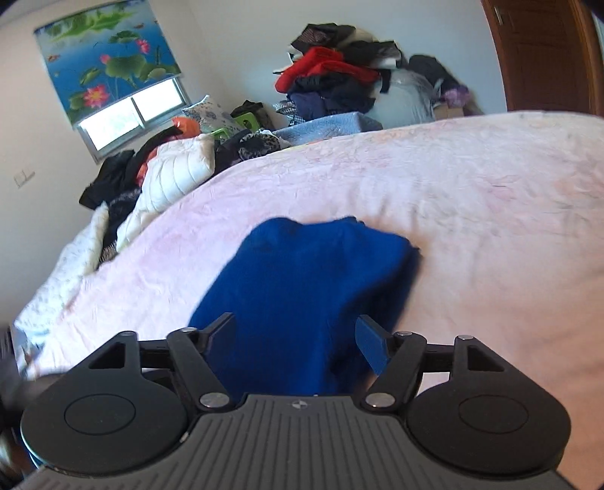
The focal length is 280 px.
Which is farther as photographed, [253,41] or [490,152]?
[253,41]

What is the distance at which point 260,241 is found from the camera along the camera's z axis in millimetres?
376

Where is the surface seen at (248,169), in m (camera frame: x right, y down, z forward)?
(-0.142, -0.236, 0.761)

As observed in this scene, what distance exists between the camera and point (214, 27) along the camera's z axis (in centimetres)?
208.6

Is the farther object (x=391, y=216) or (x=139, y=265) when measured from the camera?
(x=139, y=265)

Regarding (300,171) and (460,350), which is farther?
(300,171)

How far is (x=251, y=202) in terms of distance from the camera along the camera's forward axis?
57.3 centimetres

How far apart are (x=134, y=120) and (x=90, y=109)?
1.423 ft

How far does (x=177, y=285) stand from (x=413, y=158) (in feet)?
1.54

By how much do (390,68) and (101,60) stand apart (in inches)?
89.98

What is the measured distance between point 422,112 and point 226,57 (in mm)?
2065

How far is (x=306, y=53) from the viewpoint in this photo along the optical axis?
4.700 feet

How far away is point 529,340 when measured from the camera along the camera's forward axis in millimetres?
163

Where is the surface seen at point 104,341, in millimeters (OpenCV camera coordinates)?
(-341, 156, 391)

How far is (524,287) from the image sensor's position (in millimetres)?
199

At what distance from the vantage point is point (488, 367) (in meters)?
0.07

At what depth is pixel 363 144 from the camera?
606 millimetres

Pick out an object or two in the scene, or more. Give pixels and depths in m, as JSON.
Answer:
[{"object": "garment", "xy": [310, 286], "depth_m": 0.274}]
